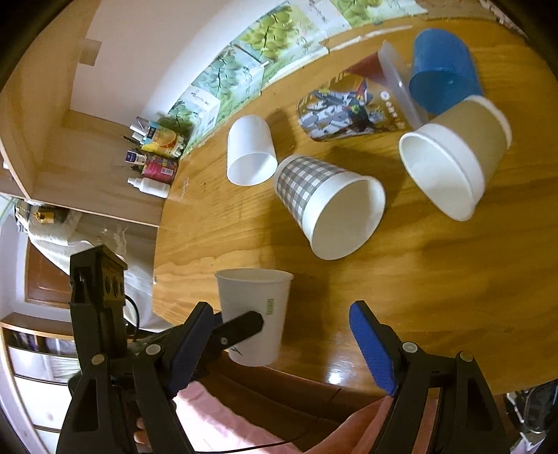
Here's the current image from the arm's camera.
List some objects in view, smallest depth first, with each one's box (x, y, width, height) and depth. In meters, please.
1. printed plastic cup: [297, 41, 131, 100]; 0.120 m
2. printed plastic cup: [273, 155, 112, 105]; 0.145 m
3. white plastic bottle: [128, 178, 43, 20]; 0.502 m

